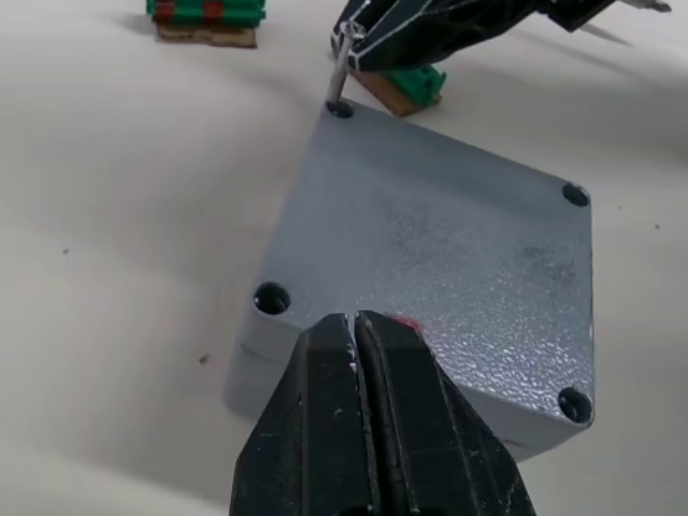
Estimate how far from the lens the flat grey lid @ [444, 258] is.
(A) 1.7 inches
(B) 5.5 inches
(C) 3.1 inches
B
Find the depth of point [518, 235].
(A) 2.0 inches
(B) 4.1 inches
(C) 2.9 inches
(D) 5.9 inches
D
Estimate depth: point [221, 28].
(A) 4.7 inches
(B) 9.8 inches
B
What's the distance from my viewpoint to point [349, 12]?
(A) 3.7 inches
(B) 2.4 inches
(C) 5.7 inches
C
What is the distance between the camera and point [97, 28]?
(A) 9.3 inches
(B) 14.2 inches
A
